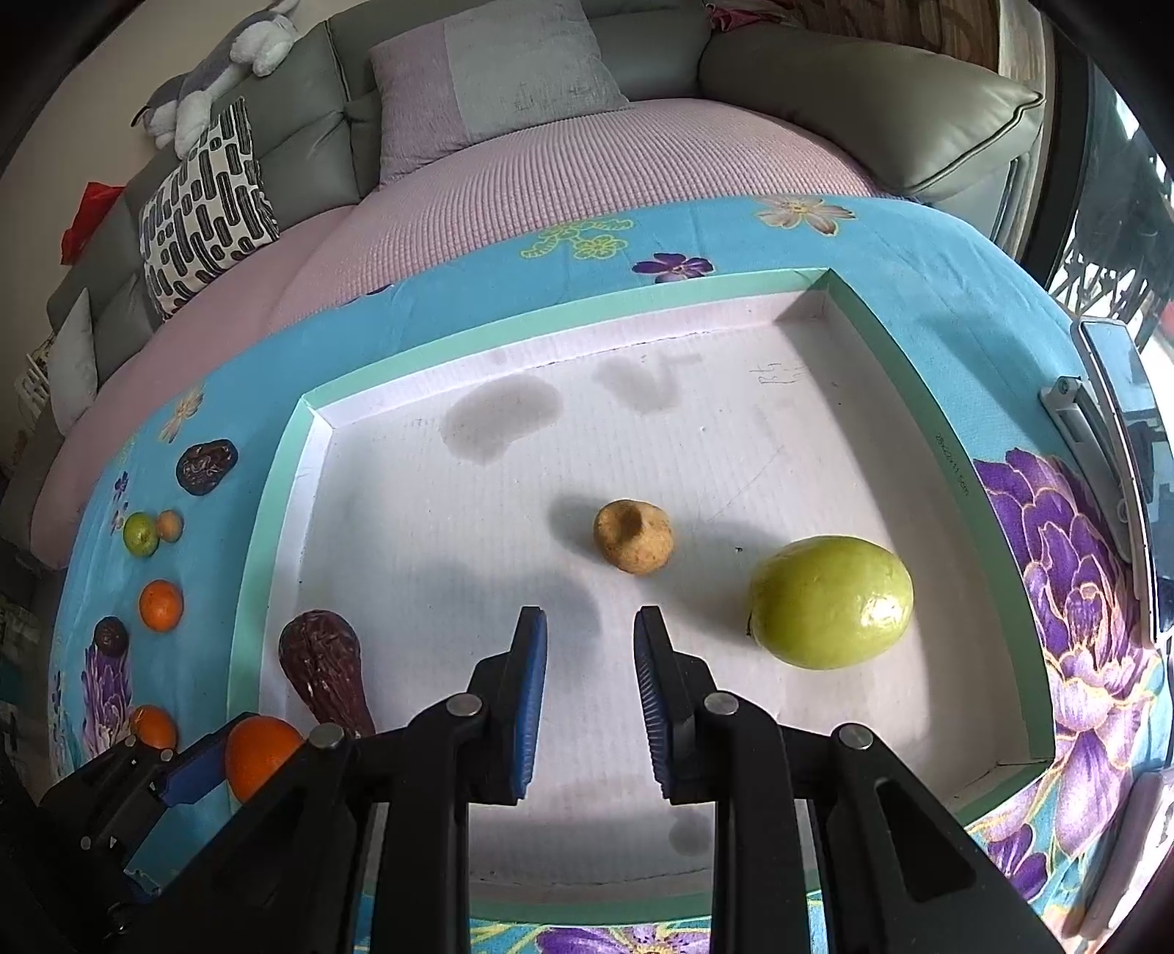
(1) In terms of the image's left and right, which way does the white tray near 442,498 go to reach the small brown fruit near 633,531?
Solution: Right
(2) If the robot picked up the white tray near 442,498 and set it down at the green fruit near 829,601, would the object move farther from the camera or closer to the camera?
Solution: Closer
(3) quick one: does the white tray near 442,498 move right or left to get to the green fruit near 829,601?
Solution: Right
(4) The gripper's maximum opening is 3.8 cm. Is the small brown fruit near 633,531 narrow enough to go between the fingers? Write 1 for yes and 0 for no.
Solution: 1
